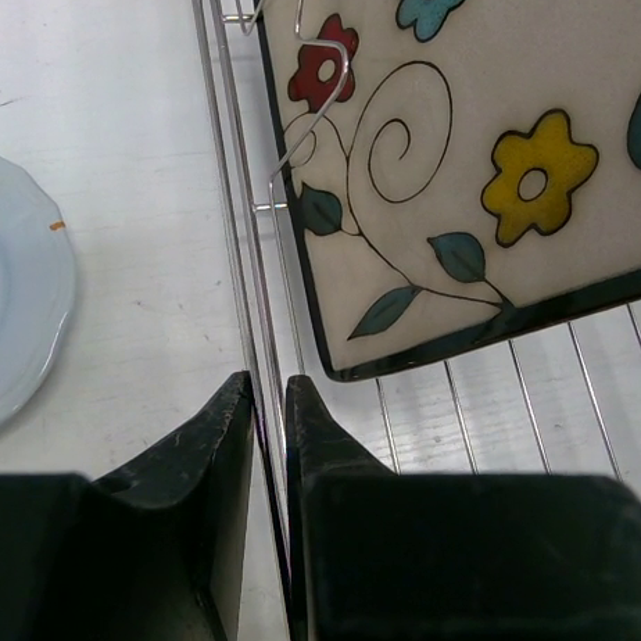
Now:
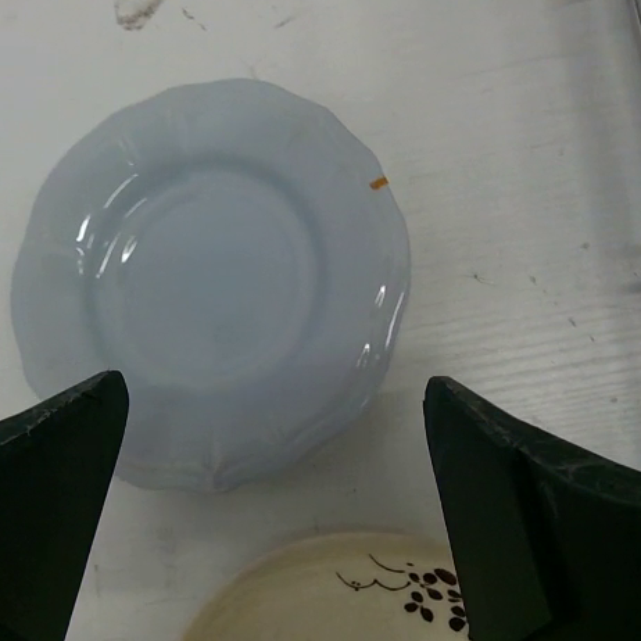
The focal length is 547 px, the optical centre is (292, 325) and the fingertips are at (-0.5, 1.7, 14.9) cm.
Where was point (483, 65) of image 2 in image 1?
[155, 152]
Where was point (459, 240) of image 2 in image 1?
[127, 275]
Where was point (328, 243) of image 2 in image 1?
[12, 271]
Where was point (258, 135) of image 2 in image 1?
out of view
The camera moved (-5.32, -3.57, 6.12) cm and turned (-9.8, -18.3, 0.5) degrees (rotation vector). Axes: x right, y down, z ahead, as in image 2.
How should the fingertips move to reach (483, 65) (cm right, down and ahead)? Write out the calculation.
Match in image 1: (155, 152)
Lens distortion: small
Corrected for the turn = (155, 152) rotated by (9.8, 18.3, -0.5) degrees = (328, 49)
Parallax in x = 328 − 483 = -155 px
Pixels from centre = 328 − 292 = 36 px
Depth = (focal length × move right − pixels from centre × move ahead) / parallax = (547 × (-5.32) − 36 × 6.12) / (-155) = (-2910.04 − 220.32) / (-155) = -3130.36 / (-155) = 20.2 cm
Right of the camera ≈ 7.2 cm
Down from the camera ≈ -9.7 cm
From the fingertips = (right, down, depth) − fingertips = (7.2, -9.7, 20.2) − (-0.5, 1.7, 14.9) = (7.7, -11.4, 5.3) cm
Would the fingertips close on that exact spot? no
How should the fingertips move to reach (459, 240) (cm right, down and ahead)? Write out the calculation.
Match in image 1: (127, 275)
Lens distortion: small
Corrected for the turn = (127, 275) rotated by (9.8, 18.3, -0.5) degrees = (304, 182)
Parallax in x = 304 − 459 = -155 px
Pixels from centre = 304 − 292 = 12 px
Depth = (focal length × move right − pixels from centre × move ahead) / parallax = (547 × (-5.32) − 12 × 6.12) / (-155) = (-2910.04 − 73.44) / (-155) = -2983.48 / (-155) = 19.2 cm
Right of the camera = (x − centre x) × depth / focal length = (459 − 292) × 19.2 / 547 = 5.9 cm
Down from the camera = (y − centre y) × depth / focal length = (240 − 325) × 19.2 / 547 = -3.0 cm
From the fingertips = (right, down, depth) − fingertips = (5.9, -3.0, 19.2) − (-0.5, 1.7, 14.9) = (6.4, -4.7, 4.3) cm
Would the fingertips close on that exact spot? no
